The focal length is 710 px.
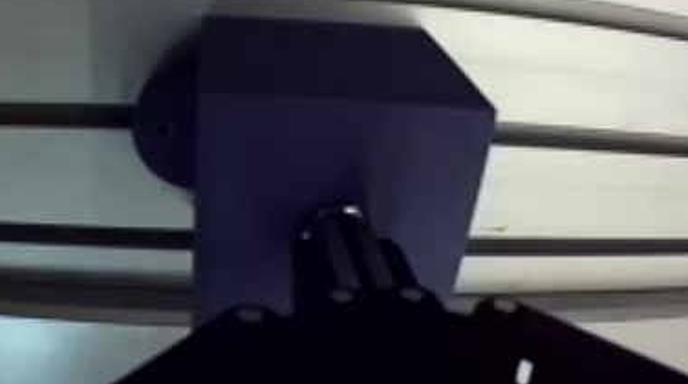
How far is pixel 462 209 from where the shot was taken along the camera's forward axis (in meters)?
0.186

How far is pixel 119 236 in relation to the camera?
0.853 ft

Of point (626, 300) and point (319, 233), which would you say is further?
point (626, 300)

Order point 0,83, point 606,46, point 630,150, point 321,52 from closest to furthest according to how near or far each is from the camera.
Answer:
point 321,52 < point 0,83 < point 606,46 < point 630,150

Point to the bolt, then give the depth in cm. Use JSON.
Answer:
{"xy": [352, 216], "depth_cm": 17.7}

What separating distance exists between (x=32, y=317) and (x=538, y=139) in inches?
8.29

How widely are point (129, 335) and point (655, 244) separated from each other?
237 mm

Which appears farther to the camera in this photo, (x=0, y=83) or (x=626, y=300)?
(x=626, y=300)

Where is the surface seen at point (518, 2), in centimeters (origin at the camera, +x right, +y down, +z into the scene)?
(6.4, -6.7, 24.1)

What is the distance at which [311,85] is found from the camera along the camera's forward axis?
0.174 metres

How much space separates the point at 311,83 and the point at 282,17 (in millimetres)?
57

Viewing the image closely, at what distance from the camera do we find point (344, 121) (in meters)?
0.169

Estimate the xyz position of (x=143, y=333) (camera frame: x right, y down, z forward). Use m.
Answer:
(-0.077, 0.056, 0.264)

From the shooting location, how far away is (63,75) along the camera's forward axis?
22.0 centimetres

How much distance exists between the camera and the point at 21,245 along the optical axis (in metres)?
0.251

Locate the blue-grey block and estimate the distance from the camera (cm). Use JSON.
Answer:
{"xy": [335, 123], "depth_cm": 16.9}

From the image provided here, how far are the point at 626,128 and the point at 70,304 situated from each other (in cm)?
23.2

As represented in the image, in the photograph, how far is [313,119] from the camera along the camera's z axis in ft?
0.550

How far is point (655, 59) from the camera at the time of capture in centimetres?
25.5
